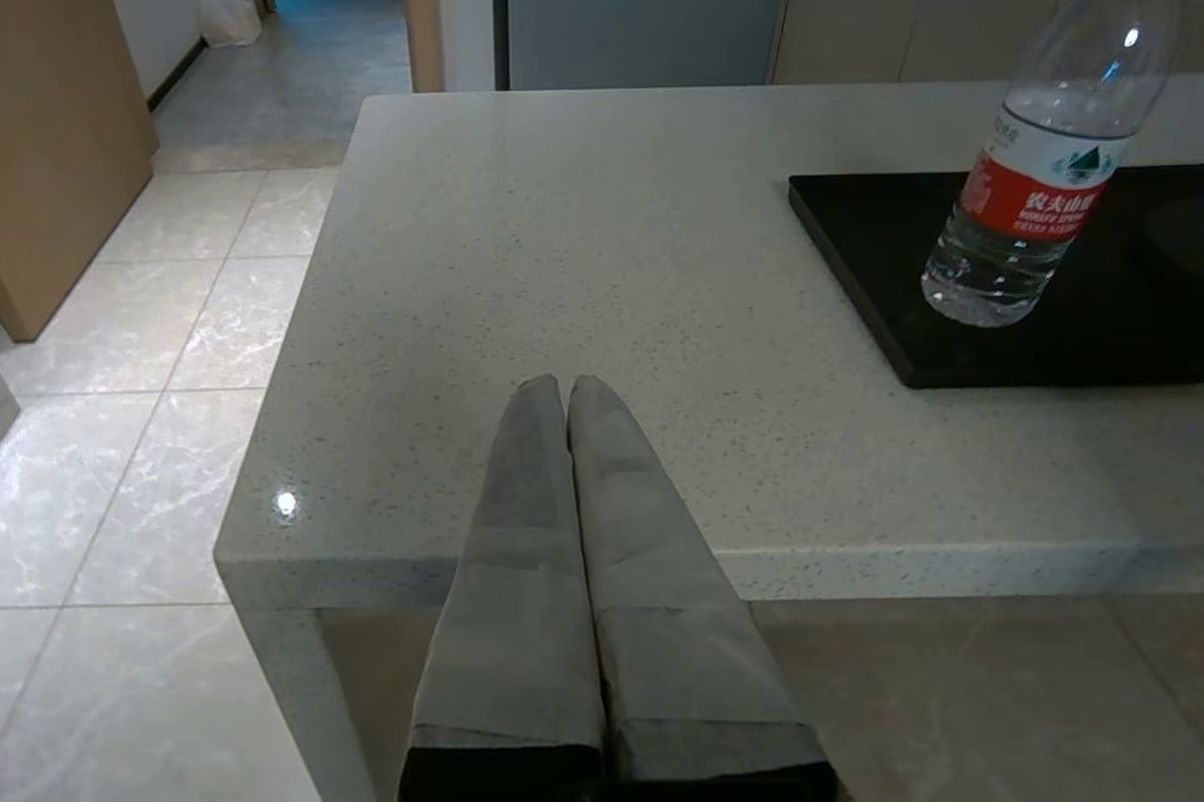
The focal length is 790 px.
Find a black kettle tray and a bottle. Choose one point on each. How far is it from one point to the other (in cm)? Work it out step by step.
Black kettle tray: at (1117, 328), depth ≈ 48.3 cm
Bottle: at (1085, 89), depth ≈ 40.0 cm
Difference across the image ≈ 13.7 cm
Depth difference = 48.3 - 40.0 = 8.3 cm
Total distance = √(difference across the image² + depth difference²) = √(13.7² + 8.3²) = 16.0 cm
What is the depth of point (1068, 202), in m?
0.430
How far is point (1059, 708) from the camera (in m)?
1.208
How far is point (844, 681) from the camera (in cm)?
125.9
